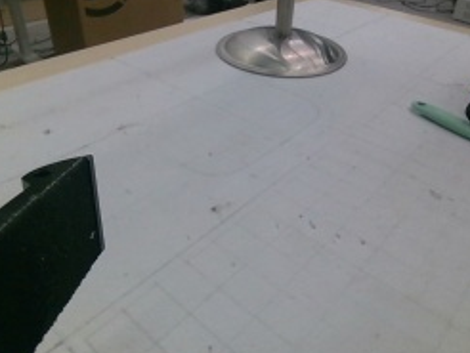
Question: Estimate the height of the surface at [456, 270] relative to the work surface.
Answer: 0.0 cm

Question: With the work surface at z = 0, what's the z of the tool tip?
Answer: 10.5 cm

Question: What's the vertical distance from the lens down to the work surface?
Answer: 17.3 cm

